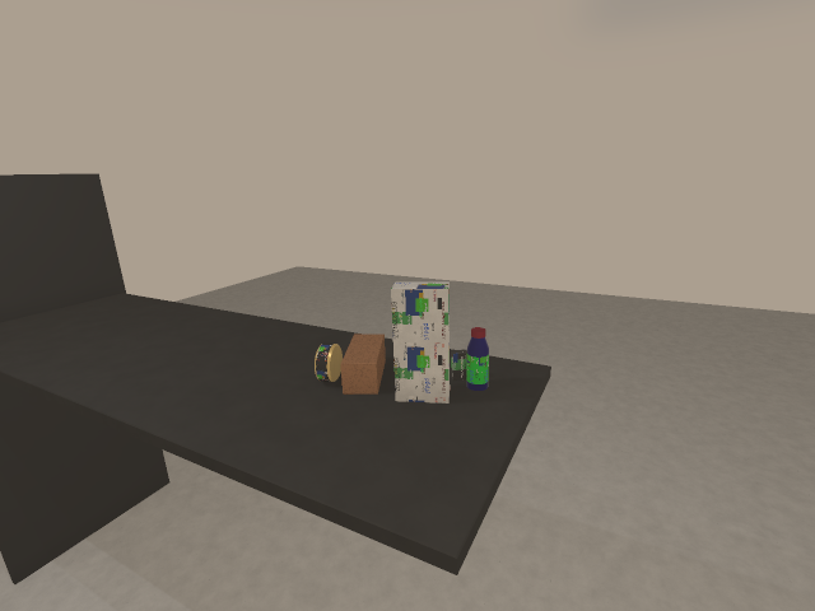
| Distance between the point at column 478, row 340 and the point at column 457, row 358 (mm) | 79 millimetres |
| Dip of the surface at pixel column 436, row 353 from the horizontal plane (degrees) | 90 degrees |
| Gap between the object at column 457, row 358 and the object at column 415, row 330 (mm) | 44 millimetres |
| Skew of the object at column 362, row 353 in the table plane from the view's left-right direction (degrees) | 88 degrees |
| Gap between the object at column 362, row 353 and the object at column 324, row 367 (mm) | 18 millimetres |
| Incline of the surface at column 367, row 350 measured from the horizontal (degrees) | 0 degrees |
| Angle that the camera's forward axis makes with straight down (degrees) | 73 degrees |
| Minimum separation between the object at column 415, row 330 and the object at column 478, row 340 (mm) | 40 millimetres |
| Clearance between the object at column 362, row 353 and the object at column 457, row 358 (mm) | 155 millimetres |
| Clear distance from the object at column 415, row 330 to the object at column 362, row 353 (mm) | 41 millimetres |
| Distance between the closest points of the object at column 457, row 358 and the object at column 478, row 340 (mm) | 12 millimetres |
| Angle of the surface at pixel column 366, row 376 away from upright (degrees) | 0 degrees |
